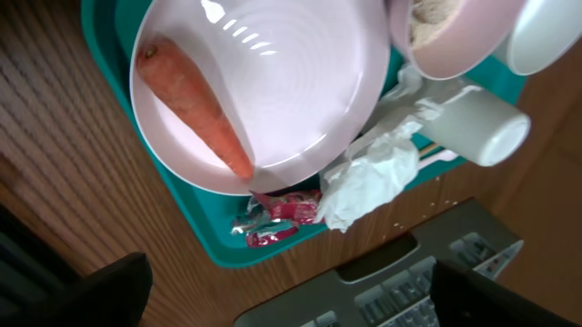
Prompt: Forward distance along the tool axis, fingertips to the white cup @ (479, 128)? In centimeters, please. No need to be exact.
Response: 18 cm

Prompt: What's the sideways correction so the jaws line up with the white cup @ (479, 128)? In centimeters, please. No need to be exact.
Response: 17 cm right

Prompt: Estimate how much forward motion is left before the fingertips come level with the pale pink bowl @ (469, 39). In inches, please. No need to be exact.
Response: 7 in

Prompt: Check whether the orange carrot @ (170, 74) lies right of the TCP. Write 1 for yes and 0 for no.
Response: 0

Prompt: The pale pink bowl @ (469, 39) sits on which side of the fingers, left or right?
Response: right

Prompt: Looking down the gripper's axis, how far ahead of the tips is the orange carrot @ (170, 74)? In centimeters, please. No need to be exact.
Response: 9 cm

